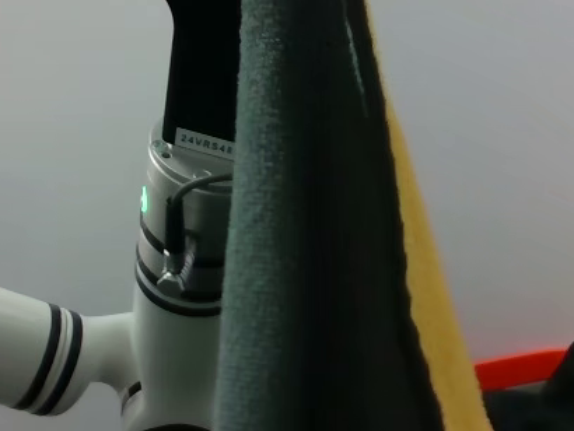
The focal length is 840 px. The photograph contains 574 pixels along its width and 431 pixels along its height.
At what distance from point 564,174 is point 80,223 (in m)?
0.388

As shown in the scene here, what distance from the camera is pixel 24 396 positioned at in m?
0.409

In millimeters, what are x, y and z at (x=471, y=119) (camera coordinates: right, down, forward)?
(147, -76, 687)

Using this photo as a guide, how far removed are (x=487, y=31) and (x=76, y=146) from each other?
339mm

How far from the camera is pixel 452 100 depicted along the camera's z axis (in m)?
0.686

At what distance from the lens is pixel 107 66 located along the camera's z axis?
0.676 m

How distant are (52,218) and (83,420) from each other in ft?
0.536

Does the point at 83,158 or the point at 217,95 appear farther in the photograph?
the point at 83,158

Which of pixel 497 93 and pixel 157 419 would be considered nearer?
pixel 157 419

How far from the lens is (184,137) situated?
31.6 centimetres

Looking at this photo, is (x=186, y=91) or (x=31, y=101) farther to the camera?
(x=31, y=101)

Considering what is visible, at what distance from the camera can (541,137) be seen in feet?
2.257

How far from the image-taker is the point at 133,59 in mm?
677

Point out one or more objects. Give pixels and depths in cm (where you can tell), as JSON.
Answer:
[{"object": "red strip", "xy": [520, 368], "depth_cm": 66.7}, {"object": "towel", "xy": [301, 336]}]

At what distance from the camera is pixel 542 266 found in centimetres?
68.8

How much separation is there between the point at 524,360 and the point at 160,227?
1.401 feet

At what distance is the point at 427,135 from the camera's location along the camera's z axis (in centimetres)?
68.5

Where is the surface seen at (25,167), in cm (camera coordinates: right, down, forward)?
(-20.7, -3.8, 67.2)
